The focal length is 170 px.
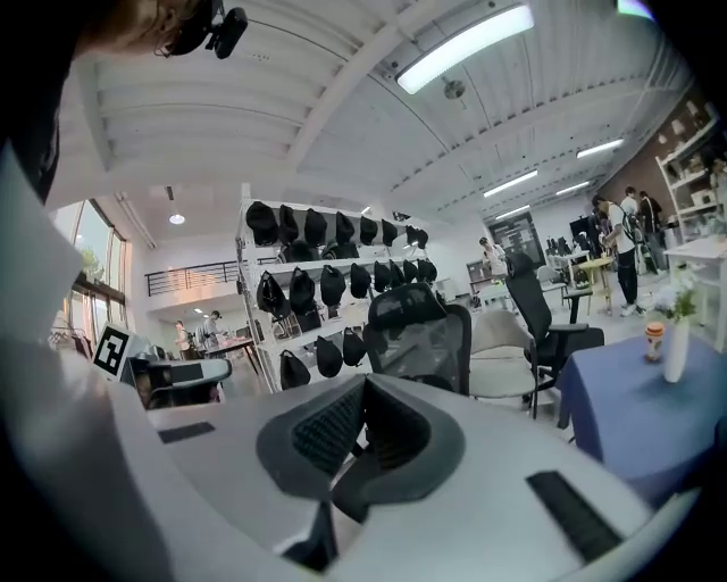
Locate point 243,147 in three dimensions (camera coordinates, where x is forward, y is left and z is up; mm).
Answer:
(1221, 1243, 1448)

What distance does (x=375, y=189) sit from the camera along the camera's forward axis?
279.8 centimetres

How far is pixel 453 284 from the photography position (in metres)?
5.18

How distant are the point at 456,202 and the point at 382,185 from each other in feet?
8.56

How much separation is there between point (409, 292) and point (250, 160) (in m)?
2.13

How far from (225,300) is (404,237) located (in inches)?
256.50

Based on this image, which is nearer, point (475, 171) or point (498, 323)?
point (498, 323)

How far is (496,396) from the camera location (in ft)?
2.46

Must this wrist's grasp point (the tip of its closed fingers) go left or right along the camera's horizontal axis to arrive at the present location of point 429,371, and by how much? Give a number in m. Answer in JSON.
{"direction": "right", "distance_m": 0.283}

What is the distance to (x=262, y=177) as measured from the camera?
161.9cm

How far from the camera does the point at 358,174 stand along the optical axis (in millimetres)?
2340

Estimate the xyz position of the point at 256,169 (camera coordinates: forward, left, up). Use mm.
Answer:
(1496, 1226, 1336)

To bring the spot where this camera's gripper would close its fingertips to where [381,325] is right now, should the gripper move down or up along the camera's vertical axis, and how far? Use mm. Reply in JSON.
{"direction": "down", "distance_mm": 124}

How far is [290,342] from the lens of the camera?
86.0 cm

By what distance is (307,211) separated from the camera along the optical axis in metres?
1.11

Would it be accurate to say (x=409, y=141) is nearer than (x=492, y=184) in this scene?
Yes

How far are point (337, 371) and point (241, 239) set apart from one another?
1301 mm

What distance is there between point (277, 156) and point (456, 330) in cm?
235.3

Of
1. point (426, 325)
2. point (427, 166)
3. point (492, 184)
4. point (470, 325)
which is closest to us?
point (470, 325)

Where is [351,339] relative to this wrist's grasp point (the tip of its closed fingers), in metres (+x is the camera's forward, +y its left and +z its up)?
(0.943, 0.083, -0.259)

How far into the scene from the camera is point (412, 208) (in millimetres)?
3777

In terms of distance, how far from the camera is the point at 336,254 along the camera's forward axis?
4.671 feet

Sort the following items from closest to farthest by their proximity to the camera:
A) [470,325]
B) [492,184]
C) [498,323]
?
[470,325], [498,323], [492,184]

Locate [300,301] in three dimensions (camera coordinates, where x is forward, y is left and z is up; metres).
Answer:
(0.891, 0.353, -0.066)

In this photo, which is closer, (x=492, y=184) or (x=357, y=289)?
(x=357, y=289)

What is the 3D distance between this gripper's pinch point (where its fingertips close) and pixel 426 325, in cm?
69.2

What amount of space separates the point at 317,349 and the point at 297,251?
27.25 inches
